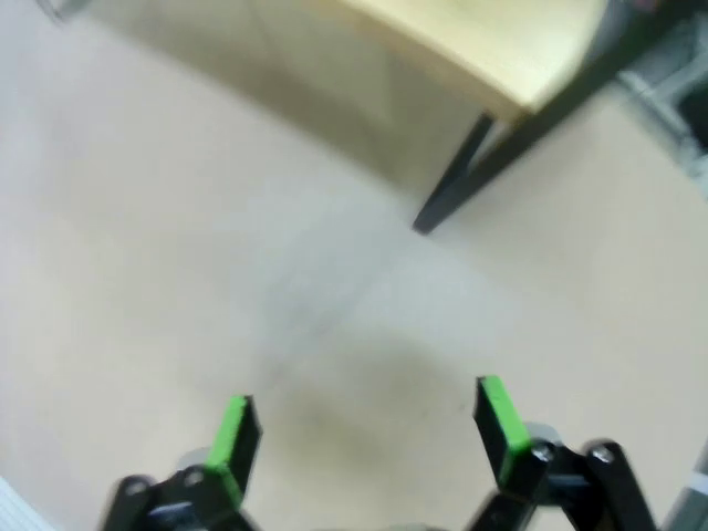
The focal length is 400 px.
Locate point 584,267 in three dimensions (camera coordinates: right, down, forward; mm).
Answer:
(178, -5, 273)

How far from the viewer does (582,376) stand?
26.4 cm

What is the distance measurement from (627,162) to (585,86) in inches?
10.92

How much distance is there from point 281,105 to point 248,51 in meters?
0.062

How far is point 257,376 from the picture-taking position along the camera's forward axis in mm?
253

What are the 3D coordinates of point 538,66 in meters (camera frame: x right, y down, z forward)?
(0.059, -0.067, 0.107)

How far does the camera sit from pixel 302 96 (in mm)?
274

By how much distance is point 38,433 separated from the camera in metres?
0.237

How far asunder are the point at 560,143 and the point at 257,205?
0.242 metres

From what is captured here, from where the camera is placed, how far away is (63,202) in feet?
0.838

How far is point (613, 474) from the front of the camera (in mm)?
75

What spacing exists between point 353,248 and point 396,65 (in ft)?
0.492

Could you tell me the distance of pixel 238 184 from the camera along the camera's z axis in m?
0.265

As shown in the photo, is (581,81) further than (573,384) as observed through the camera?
No

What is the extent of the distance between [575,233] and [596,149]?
8.3cm

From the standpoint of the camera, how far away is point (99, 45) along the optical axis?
0.270 metres

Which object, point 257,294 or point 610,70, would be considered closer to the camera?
point 610,70

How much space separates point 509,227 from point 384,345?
12.3 centimetres

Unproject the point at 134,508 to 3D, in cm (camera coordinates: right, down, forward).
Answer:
(-5.2, 5.5, 7.2)

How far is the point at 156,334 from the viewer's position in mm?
252
